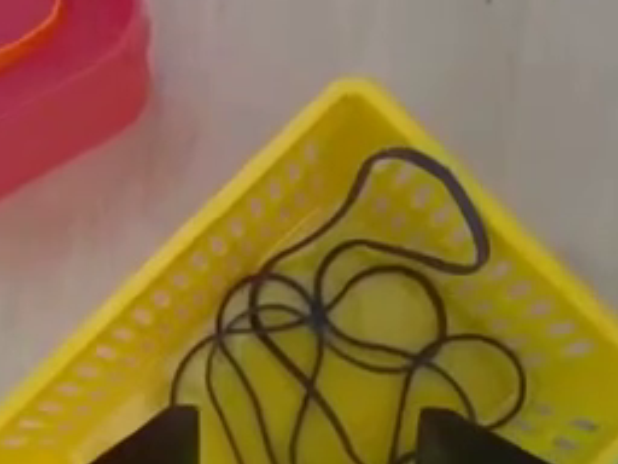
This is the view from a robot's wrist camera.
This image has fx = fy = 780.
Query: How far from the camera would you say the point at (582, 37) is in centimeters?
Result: 26.6 centimetres.
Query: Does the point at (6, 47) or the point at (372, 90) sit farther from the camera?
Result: The point at (6, 47).
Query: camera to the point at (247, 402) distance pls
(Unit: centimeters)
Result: 24.0 centimetres.
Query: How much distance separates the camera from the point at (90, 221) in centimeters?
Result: 25.0 centimetres.
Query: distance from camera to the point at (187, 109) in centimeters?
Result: 25.7 centimetres.
